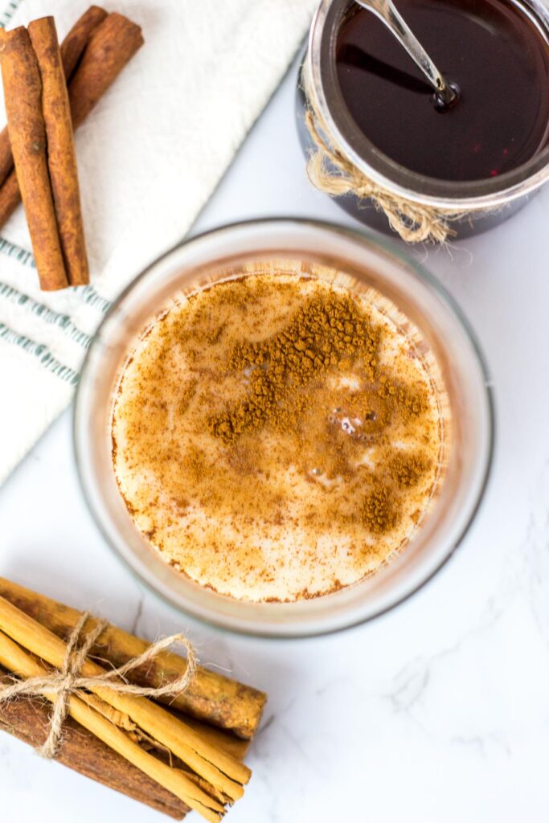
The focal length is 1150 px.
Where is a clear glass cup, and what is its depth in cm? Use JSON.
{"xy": [317, 262], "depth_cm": 25.5}
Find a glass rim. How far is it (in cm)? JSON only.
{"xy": [411, 269], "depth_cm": 24.2}
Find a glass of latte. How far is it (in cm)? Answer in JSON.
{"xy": [282, 427], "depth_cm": 25.3}
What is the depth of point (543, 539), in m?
0.267
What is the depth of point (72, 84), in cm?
26.0
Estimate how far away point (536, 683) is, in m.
0.269
